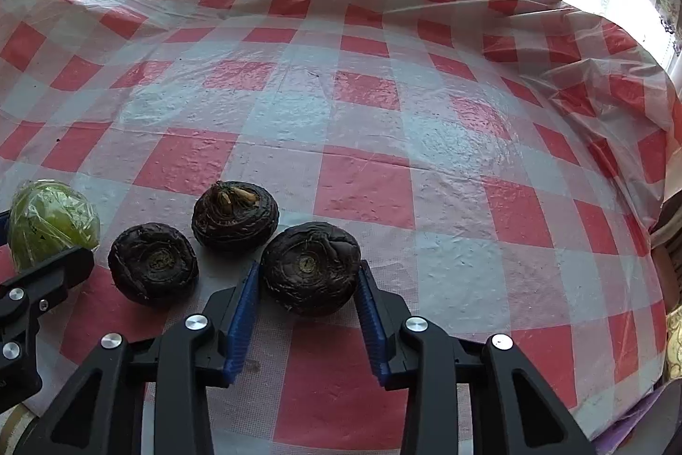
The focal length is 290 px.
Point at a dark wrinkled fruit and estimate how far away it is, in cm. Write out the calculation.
Pixel: (309, 264)
Opposite edges: (301, 315), (316, 222)
Size in the image = sqrt((316 - 301)^2 + (315 - 222)^2) = 94 px
Real size ≈ 3.9 cm
Distance from the camera = focal length * real size / size in the image = 290 * 3.9 / 94 = 12.0 cm
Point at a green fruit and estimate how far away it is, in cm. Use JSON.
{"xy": [74, 219], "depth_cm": 10.5}
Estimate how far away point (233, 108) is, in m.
0.21
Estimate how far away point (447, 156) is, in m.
0.19
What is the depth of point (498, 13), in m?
0.32
